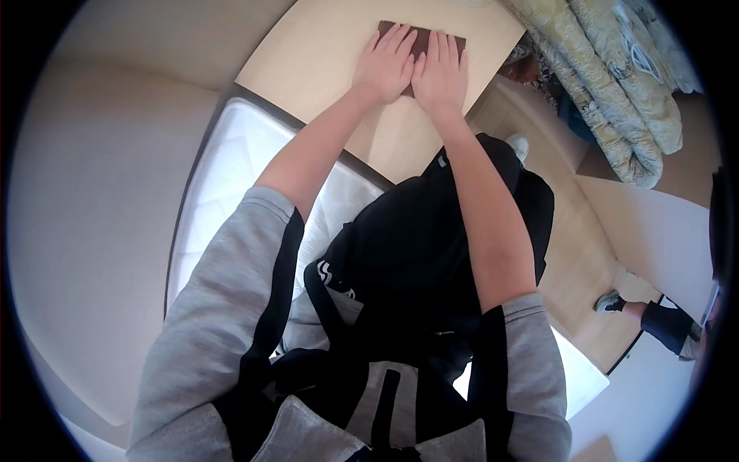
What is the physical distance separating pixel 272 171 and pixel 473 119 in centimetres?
84.5

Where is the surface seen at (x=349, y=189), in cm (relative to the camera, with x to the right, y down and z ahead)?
(-3.0, -6.3, 39.6)

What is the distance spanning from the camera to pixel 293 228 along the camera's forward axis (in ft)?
0.634

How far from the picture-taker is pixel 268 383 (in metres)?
0.151

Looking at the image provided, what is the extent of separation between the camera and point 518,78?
1.714ft

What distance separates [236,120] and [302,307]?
0.377 metres

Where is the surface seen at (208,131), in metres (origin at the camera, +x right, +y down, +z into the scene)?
(-0.328, -0.197, 0.380)

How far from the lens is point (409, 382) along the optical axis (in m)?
0.197

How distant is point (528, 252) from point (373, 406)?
0.208m

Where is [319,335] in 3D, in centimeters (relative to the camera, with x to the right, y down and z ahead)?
(-7.1, 16.1, 31.7)

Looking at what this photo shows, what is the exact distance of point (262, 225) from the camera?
0.551 ft

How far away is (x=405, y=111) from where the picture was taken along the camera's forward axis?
34.7cm

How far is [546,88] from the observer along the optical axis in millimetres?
585

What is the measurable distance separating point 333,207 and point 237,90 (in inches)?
12.51

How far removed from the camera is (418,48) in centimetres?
30.4

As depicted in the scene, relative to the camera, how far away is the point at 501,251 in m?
0.195
